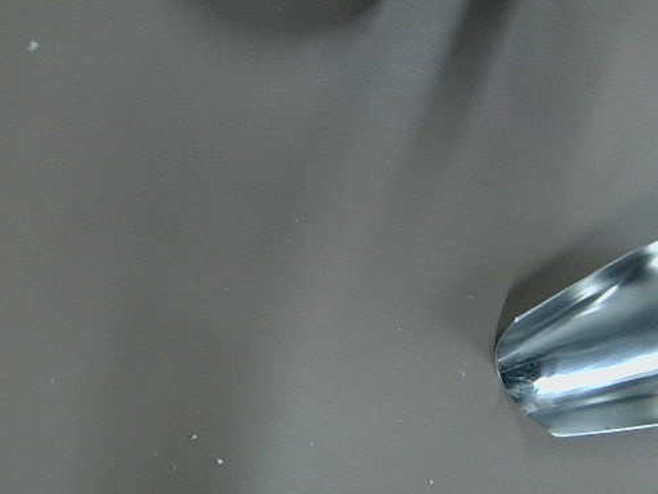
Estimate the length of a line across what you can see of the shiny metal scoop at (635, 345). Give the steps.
Actual span ≈ 9.2 cm
Edges: (623, 256), (646, 426)
Apparent span = √((646 - 623)² + (426 - 256)²) = 172 px
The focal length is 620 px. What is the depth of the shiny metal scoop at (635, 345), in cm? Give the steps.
Depth = focal length × actual span / apparent span = 620 × 9.2 / 172 = 33.2 cm
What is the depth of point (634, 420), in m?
0.329
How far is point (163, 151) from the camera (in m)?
0.331
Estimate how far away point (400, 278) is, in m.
0.337
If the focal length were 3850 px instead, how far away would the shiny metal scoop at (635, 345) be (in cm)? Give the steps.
Depth = focal length × actual span / apparent span = 3850 × 9.2 / 172 = 205.9 cm
